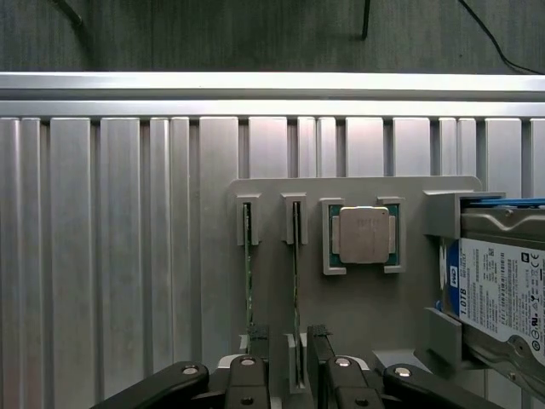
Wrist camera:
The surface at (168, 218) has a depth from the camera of 27.0 cm.
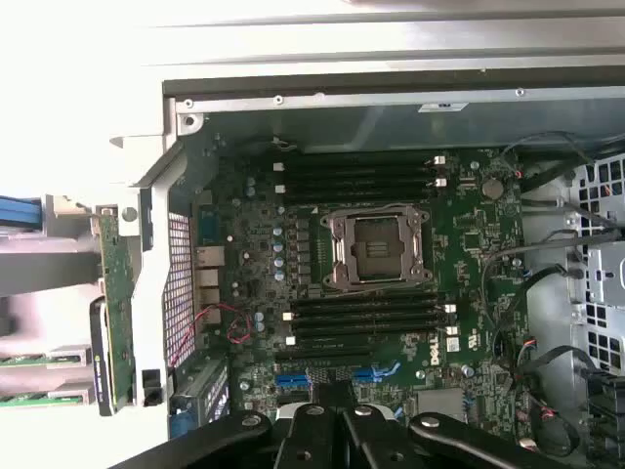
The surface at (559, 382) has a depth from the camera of 37.9 cm.
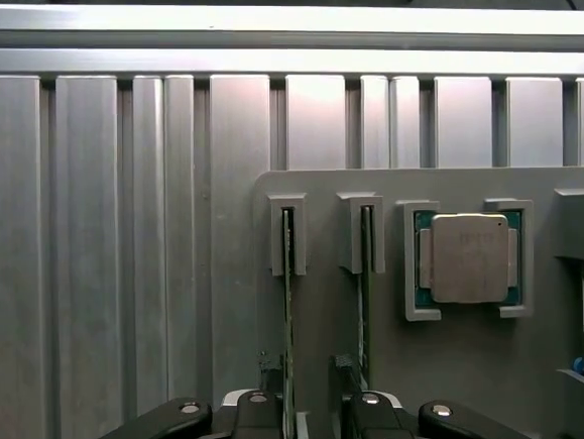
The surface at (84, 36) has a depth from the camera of 20.3 cm.
